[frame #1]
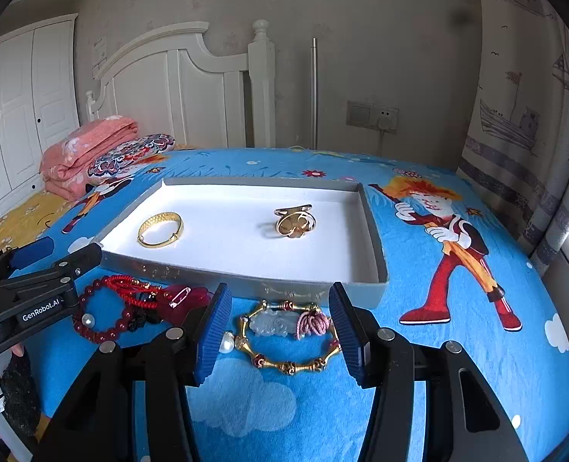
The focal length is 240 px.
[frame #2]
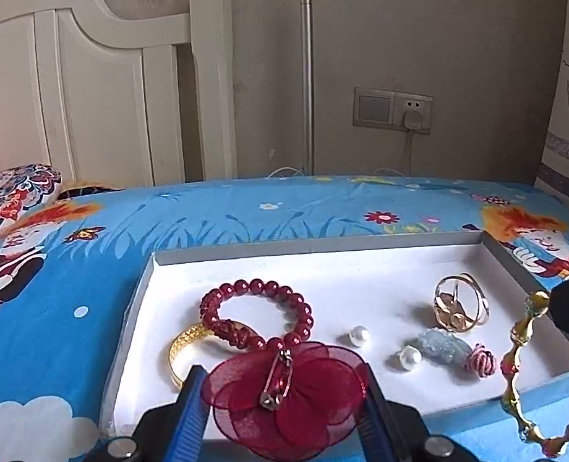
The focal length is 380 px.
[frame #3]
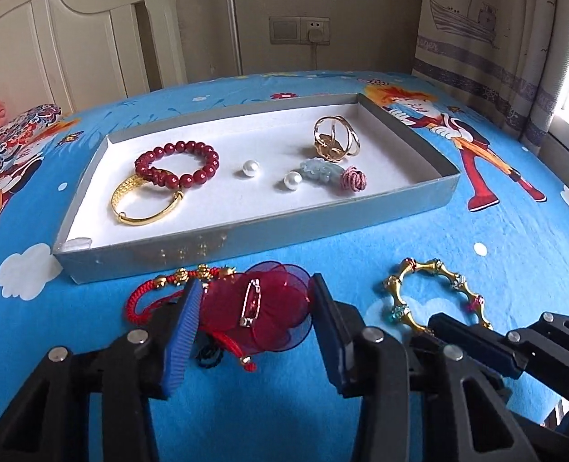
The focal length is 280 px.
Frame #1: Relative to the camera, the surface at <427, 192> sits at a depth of 358mm.
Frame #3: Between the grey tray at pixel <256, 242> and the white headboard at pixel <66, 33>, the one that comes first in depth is the grey tray.
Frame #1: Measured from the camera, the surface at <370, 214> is 237mm away.
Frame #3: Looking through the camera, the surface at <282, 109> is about 285mm away.
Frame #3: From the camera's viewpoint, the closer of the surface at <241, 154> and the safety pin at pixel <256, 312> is the safety pin at pixel <256, 312>.
